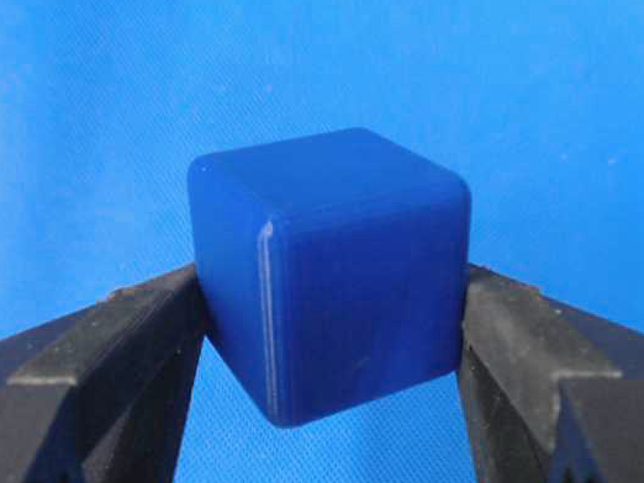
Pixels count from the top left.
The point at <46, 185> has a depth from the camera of 9.1 inches.
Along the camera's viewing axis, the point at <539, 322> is 4.3 inches out.
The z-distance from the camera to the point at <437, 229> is 5.0 inches.
